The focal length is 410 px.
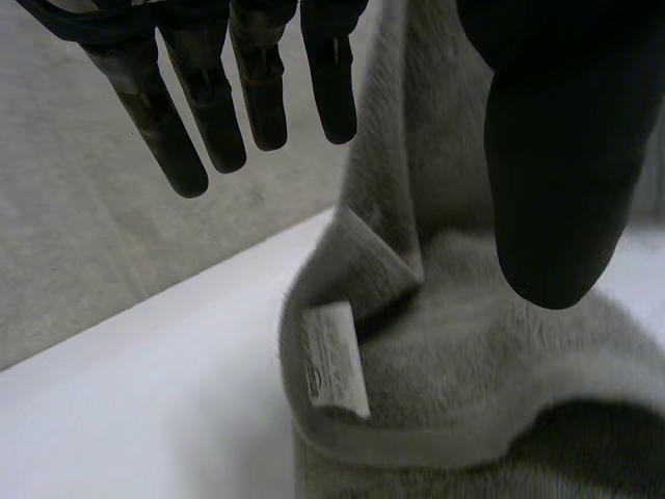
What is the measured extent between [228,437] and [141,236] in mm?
429

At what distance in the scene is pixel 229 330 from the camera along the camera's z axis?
0.348 meters

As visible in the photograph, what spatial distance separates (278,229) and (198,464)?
0.504 m

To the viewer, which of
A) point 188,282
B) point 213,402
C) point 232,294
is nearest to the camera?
point 213,402

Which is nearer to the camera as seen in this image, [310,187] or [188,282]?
[188,282]

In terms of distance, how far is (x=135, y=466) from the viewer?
21.7 centimetres

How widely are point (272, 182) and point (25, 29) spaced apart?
1.182 feet

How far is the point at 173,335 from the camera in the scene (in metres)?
0.387

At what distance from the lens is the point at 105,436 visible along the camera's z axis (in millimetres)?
255

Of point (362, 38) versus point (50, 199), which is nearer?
point (50, 199)

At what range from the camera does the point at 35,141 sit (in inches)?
19.46

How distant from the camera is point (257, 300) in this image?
15.51 inches

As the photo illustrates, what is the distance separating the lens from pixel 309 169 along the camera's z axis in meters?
0.709

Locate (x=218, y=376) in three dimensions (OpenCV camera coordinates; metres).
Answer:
(-0.078, 0.084, 0.277)

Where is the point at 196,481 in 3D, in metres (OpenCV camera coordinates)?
(-0.065, 0.109, 0.192)

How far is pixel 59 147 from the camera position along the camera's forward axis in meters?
0.508

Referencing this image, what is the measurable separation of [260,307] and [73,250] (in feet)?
1.027
